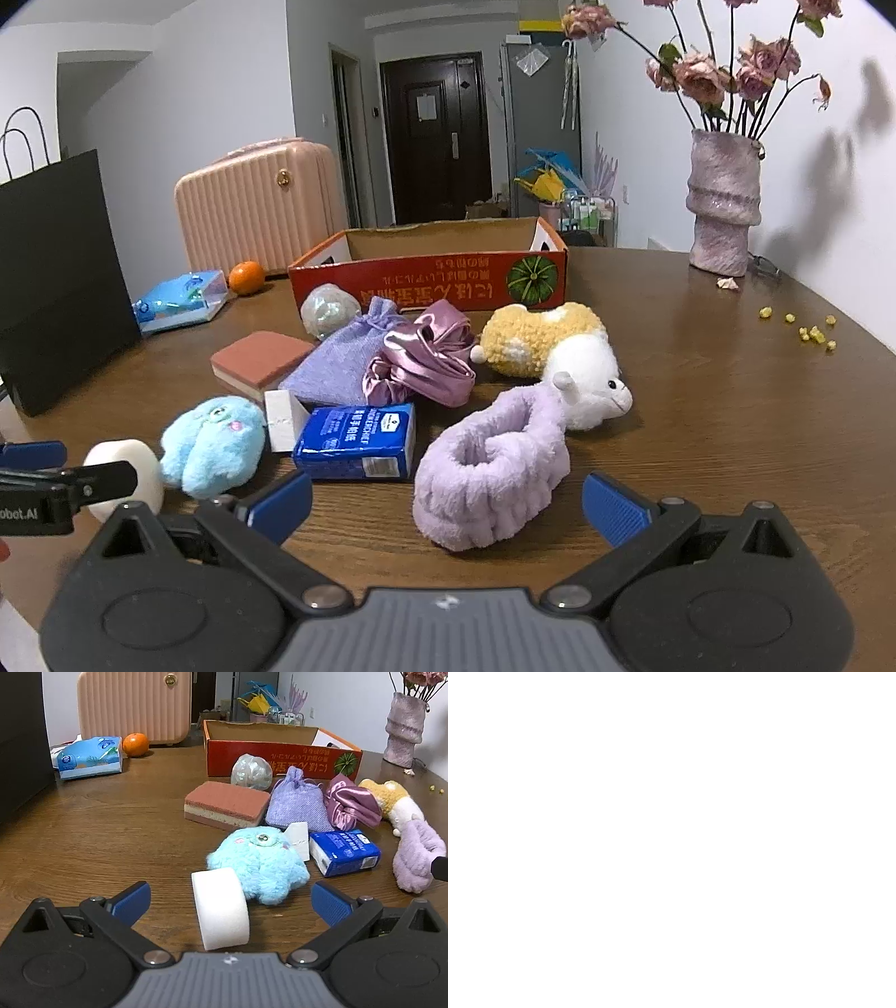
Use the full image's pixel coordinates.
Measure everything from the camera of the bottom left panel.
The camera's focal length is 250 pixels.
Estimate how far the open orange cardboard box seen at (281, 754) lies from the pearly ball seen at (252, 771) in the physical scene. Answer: 10.6 centimetres
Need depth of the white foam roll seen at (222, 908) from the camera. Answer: 15.0 centimetres
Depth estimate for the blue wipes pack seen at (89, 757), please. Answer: 42.0 centimetres
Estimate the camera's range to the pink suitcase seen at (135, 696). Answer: 53.4 centimetres
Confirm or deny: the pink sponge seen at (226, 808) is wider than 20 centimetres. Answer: no
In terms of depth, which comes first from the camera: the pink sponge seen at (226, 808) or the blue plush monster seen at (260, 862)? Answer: the blue plush monster
